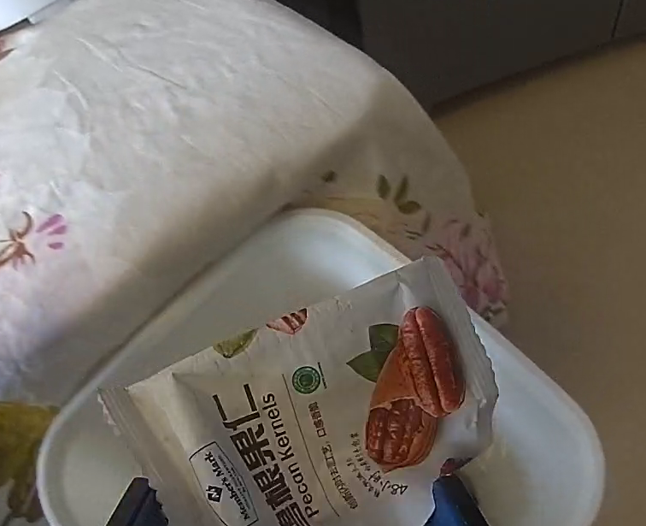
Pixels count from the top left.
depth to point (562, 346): 48.1 centimeters
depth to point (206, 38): 30.0 centimeters
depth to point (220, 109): 26.2 centimeters
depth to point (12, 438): 23.0 centimeters
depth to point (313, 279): 31.2 centimeters
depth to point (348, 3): 44.8 centimeters
